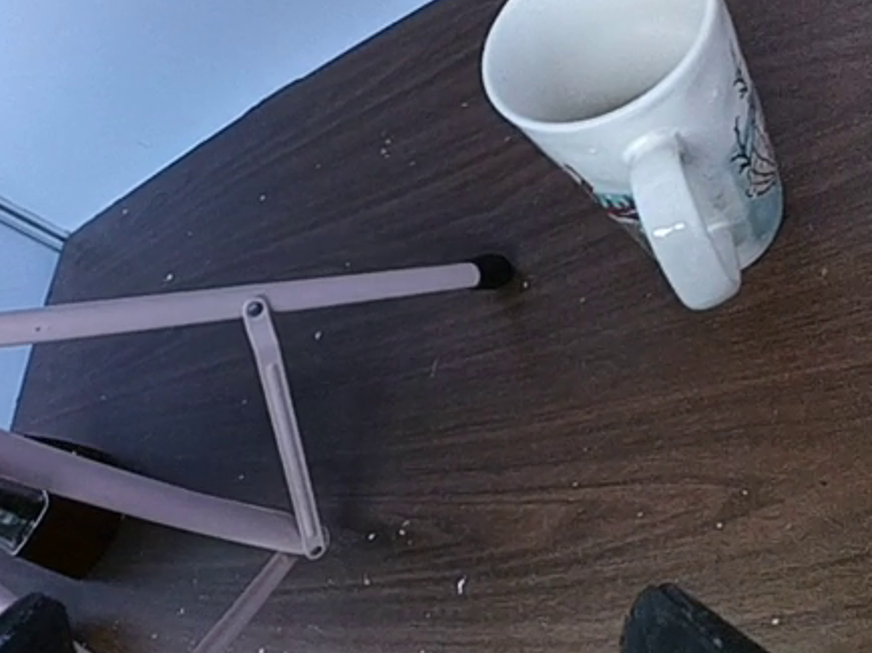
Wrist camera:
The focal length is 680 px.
[request] Tapping the white mug on its left edge sends it which way, toward the centre or away from the centre of the image?
[reply] Away from the centre.
[request] If you read the photo like a line of Hebrew text, does the white mug come after or before the middle?
[reply] Before.
